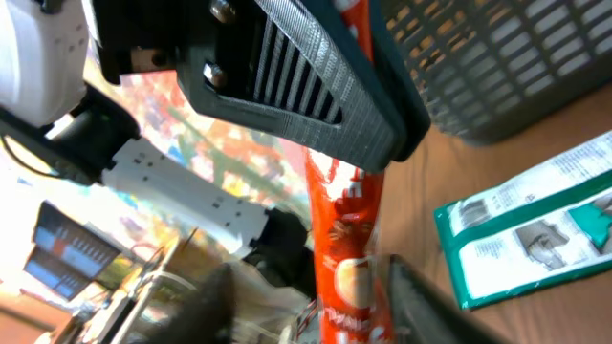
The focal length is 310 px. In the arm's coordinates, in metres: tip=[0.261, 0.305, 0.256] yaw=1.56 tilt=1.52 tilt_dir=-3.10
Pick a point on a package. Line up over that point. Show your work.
Package: at (526, 240)
Where the gripper would land: (331, 305)
Gap right in the picture: about 0.065 m
Gap up in the picture: about 0.166 m
Picture right, in the arm's axes = (cos(yaw), sin(yaw)) = (cos(1.56), sin(1.56)) = (0.011, 1.000)
Picture up, in the arm's axes = (-sin(yaw), cos(yaw)) = (-1.000, 0.011)
Move = gap right * picture right + gap up * picture up = 0.065 * (0.011, 1.000) + 0.166 * (-1.000, 0.011) = (-0.165, 0.067) m
Goal = tip + move = (0.261, 0.305) + (-0.165, 0.067) = (0.096, 0.372) m
Distance to move = sqrt((-0.165)^2 + 0.067^2) = 0.178 m
Lined up before moving (within 0.02 m)? 0.178 >= 0.02, so no
